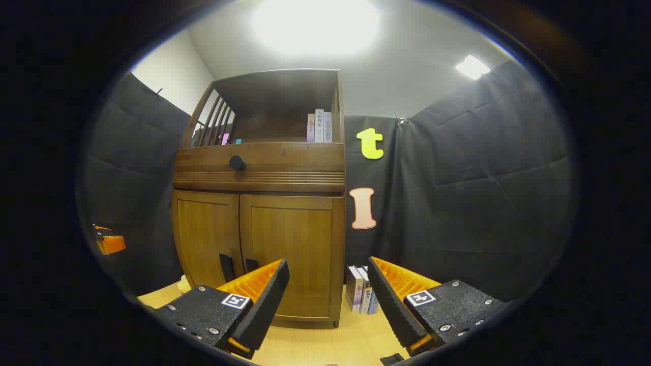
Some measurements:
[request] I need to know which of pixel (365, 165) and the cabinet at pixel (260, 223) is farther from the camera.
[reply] pixel (365, 165)
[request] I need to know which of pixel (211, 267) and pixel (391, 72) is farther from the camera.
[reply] pixel (391, 72)
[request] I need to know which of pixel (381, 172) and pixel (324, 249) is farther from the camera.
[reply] pixel (381, 172)
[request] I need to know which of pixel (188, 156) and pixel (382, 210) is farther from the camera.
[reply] pixel (382, 210)
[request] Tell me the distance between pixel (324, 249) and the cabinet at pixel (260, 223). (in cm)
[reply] 18.0
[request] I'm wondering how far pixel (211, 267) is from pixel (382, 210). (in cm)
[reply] 107.9
